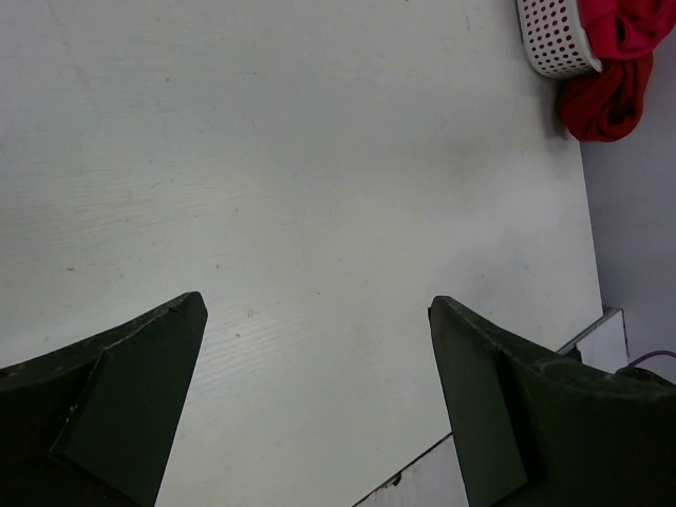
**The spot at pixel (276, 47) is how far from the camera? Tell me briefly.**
It's roughly 13.6 inches from the lens.

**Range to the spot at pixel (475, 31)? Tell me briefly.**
It's 20.5 inches away.

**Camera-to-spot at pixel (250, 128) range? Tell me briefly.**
I'd say 13.0 inches.

